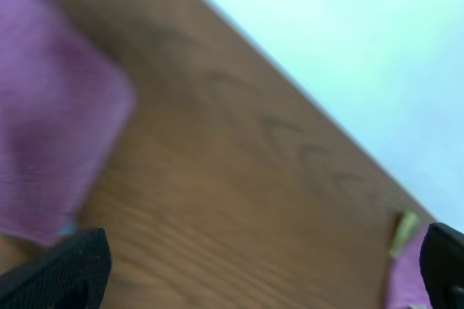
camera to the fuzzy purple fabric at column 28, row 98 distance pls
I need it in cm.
about 20.9 centimetres
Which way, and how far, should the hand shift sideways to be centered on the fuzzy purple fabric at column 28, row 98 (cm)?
left by 14.2 centimetres
